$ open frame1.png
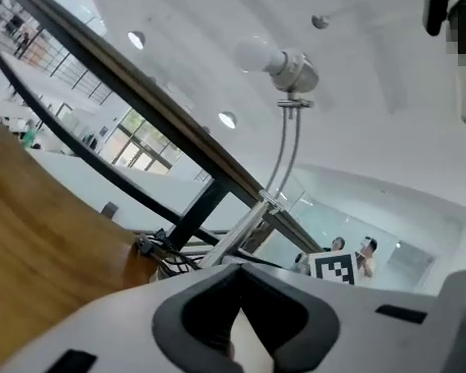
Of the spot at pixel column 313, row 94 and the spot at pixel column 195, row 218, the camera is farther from the spot at pixel column 313, row 94.
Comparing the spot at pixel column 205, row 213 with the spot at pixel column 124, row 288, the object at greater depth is the spot at pixel column 205, row 213.
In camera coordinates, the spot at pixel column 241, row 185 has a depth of 44.1 centimeters.
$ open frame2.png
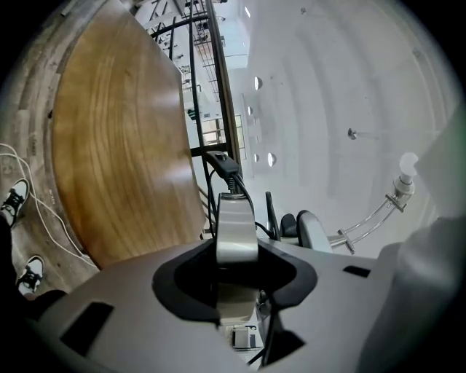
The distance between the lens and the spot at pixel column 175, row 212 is 39.9 centimeters.
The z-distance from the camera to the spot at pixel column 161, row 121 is 33.6 centimeters.
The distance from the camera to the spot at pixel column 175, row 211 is 40.2 centimeters.
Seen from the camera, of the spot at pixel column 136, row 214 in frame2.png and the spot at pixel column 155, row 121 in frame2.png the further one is the spot at pixel column 155, row 121 in frame2.png.
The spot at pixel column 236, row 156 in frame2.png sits 66.7 centimeters from the camera.
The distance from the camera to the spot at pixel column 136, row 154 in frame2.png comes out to 22.8 centimeters.
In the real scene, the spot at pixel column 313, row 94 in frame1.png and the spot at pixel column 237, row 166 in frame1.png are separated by 336.0 centimeters, point to point.
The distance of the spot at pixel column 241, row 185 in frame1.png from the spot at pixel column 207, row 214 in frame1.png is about 12.9 centimeters.
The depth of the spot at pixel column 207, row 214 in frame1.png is 43.5 centimeters.
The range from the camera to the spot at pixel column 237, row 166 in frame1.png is 42.3 centimeters.
